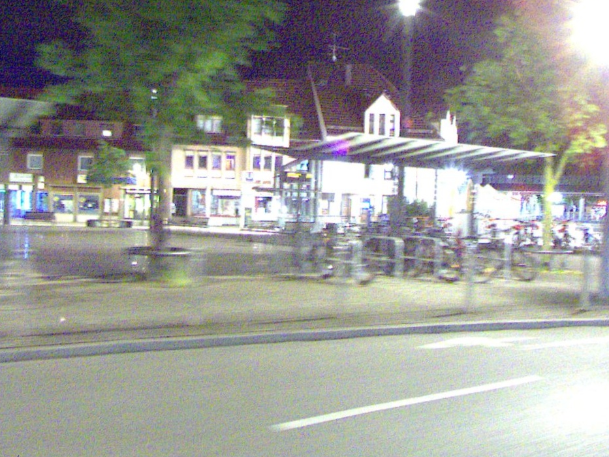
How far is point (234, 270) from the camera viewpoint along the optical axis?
12.2 metres

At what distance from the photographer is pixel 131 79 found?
36.1 feet

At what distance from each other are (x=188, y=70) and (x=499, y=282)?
22.0ft

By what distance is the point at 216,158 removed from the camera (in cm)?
5170

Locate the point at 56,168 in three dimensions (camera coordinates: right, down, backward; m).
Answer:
(-19.59, -4.52, -48.26)

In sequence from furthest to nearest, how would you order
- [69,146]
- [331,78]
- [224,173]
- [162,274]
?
[331,78] → [224,173] → [69,146] → [162,274]

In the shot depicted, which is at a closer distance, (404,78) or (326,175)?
(404,78)

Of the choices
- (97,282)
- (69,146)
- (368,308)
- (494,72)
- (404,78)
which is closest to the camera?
(368,308)

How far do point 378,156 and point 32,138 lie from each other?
41768 millimetres

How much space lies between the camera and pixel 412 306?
30.6ft

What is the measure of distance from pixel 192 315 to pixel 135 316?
711mm

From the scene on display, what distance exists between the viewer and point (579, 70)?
17920mm

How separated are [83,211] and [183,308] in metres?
43.9

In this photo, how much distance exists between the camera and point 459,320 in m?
8.73

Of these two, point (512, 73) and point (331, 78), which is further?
point (331, 78)

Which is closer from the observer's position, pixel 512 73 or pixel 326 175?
pixel 512 73

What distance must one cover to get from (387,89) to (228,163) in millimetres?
15003

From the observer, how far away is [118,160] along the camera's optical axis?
39.7 metres

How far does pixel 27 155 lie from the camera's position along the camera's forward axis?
47868 mm

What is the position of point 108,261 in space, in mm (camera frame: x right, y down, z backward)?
(-4103, 680, -13052)

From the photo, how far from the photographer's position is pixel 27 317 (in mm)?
7131

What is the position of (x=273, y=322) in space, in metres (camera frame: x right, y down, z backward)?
(-0.39, 1.08, -7.70)

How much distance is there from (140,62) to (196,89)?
3.32 ft
